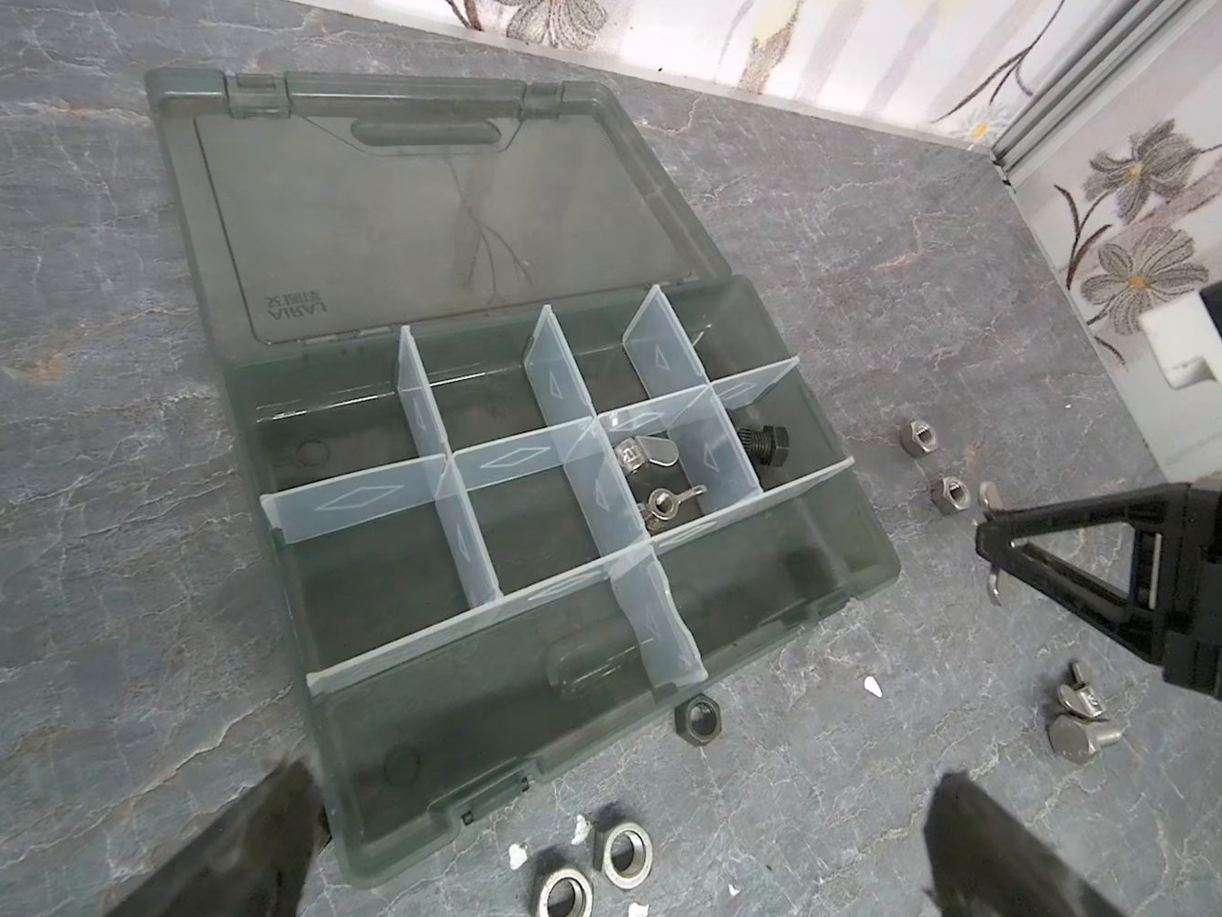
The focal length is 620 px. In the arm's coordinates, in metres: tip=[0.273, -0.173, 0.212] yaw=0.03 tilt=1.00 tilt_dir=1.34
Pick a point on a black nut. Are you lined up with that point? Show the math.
Black nut: at (701, 719)
Where the gripper would land if it went straight down: (435, 798)
Error right in the image ≈ 0.128 m
Error up in the image ≈ 0.032 m
Image right, in the arm's axes = (cos(yaw), sin(yaw)) = (cos(0.03), sin(0.03)) = (1.000, 0.030)
Image up, in the arm's axes = (-sin(yaw), cos(yaw)) = (-0.030, 1.000)
Move = error right × image right + error up × image up = 0.128 × (1.000, 0.030) + 0.032 × (-0.030, 1.000) = (0.127, 0.036) m
Goal = tip + move = (0.273, -0.173) + (0.127, 0.036) = (0.400, -0.137) m
Distance to move = √(0.127² + 0.036²) = 0.132 m
Lined up (within 0.02 m)? 0.132 ≥ 0.02, so no
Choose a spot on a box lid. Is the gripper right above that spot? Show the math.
Box lid: at (376, 203)
Where the gripper would land if it went straight down: (435, 798)
Error right in the image ≈ -0.073 m
Error up in the image ≈ 0.295 m
Image right, in the arm's axes = (cos(yaw), sin(yaw)) = (cos(0.03), sin(0.03)) = (1.000, 0.030)
Image up, in the arm's axes = (-sin(yaw), cos(yaw)) = (-0.030, 1.000)
Move = error right × image right + error up × image up = -0.073 × (1.000, 0.030) + 0.295 × (-0.030, 1.000) = (-0.082, 0.293) m
Goal = tip + move = (0.273, -0.173) + (-0.082, 0.293) = (0.191, 0.120) m
Distance to move = √((-0.082)² + 0.293²) = 0.304 m
Lined up (within 0.02 m)? 0.304 ≥ 0.02, so no
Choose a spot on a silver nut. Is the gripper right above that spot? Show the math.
Silver nut: at (915, 436)
Where the gripper would land if it went straight down: (435, 798)
Error right in the image ≈ 0.311 m
Error up in the image ≈ 0.215 m
Image right, in the arm's axes = (cos(yaw), sin(yaw)) = (cos(0.03), sin(0.03)) = (1.000, 0.030)
Image up, in the arm's axes = (-sin(yaw), cos(yaw)) = (-0.030, 1.000)
Move = error right × image right + error up × image up = 0.311 × (1.000, 0.030) + 0.215 × (-0.030, 1.000) = (0.305, 0.224) m
Goal = tip + move = (0.273, -0.173) + (0.305, 0.224) = (0.578, 0.051) m
Distance to move = √(0.305² + 0.224²) = 0.378 m
Lined up (within 0.02 m)? 0.378 ≥ 0.02, so no
